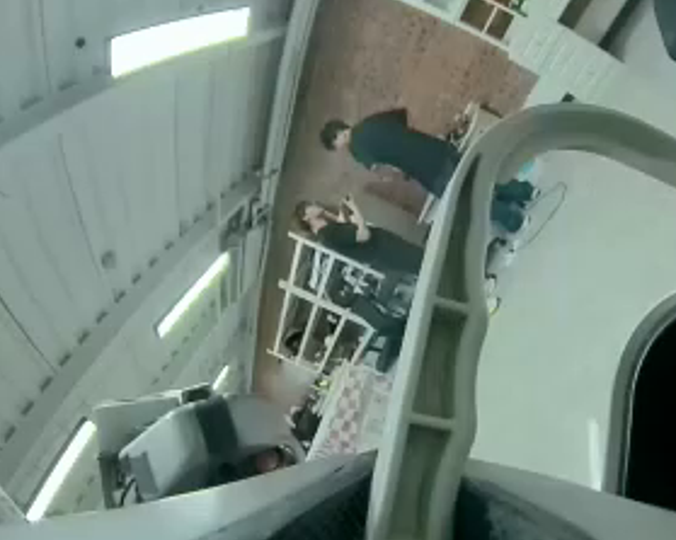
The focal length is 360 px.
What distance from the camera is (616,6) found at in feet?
6.746

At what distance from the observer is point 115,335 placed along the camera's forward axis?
3094 millimetres

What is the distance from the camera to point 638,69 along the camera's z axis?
173.0 centimetres

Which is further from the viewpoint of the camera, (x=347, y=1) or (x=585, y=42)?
(x=347, y=1)

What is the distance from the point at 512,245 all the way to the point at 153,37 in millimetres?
2912

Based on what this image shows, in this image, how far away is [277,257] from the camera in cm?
605.7

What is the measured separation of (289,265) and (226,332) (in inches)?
61.72

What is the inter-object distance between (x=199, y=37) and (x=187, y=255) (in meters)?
2.284

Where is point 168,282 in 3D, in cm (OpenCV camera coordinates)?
(-177.1, 11.7, 374.7)

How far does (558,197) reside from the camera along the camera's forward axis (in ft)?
7.556

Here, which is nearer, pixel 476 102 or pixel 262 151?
pixel 476 102

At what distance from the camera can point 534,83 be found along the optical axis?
9.443 ft

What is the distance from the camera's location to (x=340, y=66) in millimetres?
3572

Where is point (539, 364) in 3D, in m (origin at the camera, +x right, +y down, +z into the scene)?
(1.020, 0.488, 1.653)

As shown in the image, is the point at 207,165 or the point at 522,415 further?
the point at 207,165

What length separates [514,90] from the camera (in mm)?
3001

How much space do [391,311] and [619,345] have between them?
3.108 metres

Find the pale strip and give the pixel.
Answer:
(439, 395)
